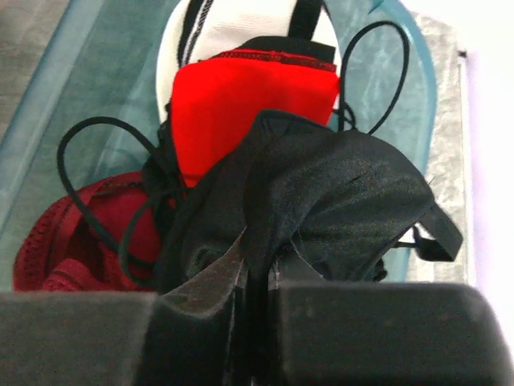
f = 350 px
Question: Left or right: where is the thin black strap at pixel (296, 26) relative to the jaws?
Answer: Right.

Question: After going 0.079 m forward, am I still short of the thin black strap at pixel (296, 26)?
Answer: Yes.

